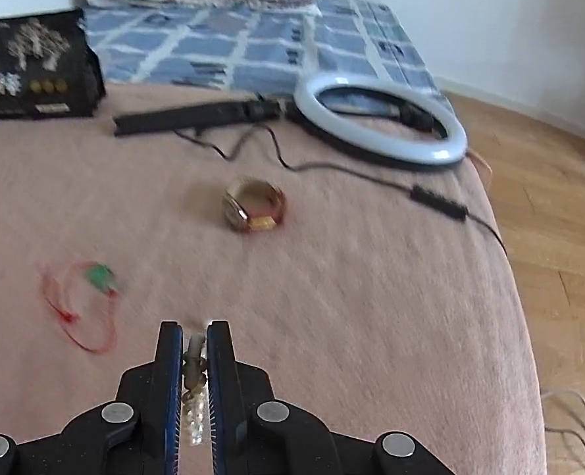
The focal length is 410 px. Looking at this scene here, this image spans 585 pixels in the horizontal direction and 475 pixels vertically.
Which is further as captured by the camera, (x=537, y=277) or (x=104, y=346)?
(x=537, y=277)

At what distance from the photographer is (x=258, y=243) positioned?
0.349 meters

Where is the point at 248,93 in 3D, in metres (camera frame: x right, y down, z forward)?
(-0.060, -0.214, 0.577)

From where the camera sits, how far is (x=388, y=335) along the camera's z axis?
30.0cm

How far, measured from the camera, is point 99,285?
0.290 metres

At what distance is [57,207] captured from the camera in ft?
1.134

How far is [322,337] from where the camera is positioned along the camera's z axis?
0.291 m

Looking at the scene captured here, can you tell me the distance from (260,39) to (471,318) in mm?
721

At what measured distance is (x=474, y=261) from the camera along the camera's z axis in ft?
1.229

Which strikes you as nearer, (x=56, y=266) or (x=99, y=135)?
(x=56, y=266)

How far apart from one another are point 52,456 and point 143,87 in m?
0.576

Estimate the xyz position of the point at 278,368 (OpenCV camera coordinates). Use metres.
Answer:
(-0.007, 0.089, 0.269)

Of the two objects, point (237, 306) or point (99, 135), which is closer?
point (237, 306)

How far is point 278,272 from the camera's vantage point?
32.9 centimetres

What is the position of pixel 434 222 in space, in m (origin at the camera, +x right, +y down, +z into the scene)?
(0.150, -0.015, 0.406)

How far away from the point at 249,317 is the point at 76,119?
375 millimetres

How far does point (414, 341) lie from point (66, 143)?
0.433 metres

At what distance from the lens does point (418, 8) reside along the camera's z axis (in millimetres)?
1343

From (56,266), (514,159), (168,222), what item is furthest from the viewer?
(514,159)

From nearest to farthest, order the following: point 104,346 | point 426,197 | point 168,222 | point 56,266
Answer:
point 104,346, point 56,266, point 168,222, point 426,197

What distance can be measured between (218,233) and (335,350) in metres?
0.145

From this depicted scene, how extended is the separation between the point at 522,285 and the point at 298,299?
749mm

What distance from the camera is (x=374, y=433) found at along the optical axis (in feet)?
0.798
